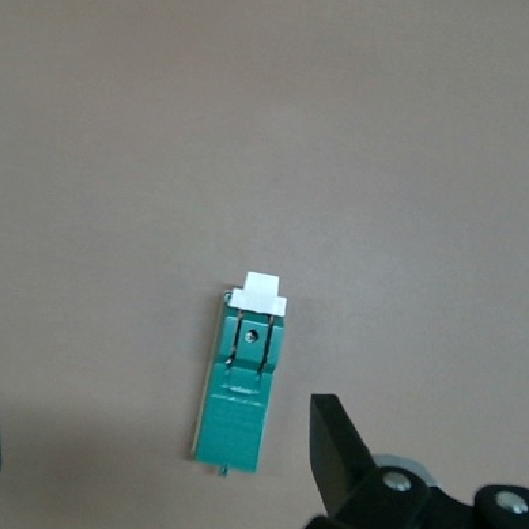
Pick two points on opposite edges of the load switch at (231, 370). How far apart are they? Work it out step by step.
Actual size ≈ 4.5 cm
Opposite edges: (208, 366), (272, 379)
Size in the image = √((272 − 208)² + (379 − 366)²) = 65 px
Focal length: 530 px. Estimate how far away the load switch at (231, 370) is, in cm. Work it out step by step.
Depth = focal length × actual size ÷ size in the image = 530 × 4.5 ÷ 65 = 36.7 cm
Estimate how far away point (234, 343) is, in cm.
36.1
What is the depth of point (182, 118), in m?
0.44
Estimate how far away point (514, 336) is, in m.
0.41
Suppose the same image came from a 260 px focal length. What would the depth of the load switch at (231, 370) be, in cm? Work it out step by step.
Depth = focal length × actual size ÷ size in the image = 260 × 4.5 ÷ 65 = 18.0 cm
